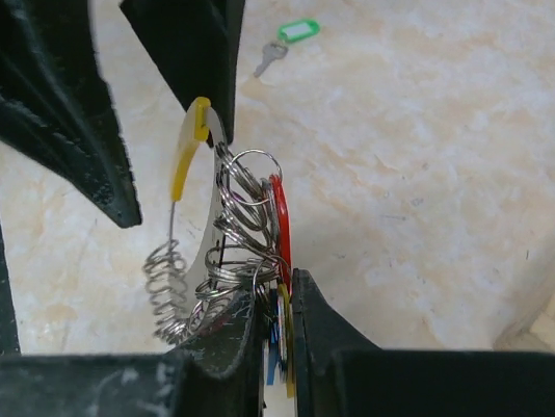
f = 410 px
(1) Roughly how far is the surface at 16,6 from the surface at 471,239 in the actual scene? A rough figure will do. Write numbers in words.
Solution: thirty-one centimetres
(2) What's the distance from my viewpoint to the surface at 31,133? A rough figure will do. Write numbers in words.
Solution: fourteen centimetres
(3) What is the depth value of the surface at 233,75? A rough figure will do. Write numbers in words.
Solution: eighteen centimetres
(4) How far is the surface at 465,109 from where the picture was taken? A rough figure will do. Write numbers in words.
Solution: thirty-seven centimetres
